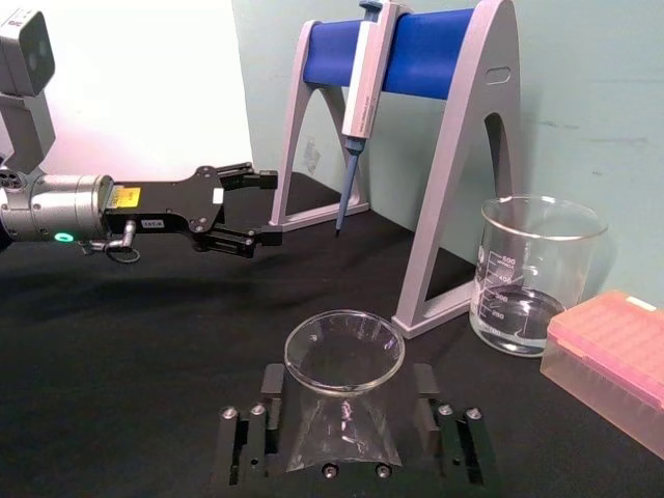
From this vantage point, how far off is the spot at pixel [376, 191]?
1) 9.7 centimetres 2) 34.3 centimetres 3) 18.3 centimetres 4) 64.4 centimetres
4
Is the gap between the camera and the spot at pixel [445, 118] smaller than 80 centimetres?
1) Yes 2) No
1
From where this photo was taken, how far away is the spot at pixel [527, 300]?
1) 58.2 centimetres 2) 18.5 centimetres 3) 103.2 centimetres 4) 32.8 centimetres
4
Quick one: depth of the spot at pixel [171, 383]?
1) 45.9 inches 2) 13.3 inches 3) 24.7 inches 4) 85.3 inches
2
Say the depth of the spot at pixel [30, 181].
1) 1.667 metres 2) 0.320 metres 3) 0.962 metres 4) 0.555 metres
2
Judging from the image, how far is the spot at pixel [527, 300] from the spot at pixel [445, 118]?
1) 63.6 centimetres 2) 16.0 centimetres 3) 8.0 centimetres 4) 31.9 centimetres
2
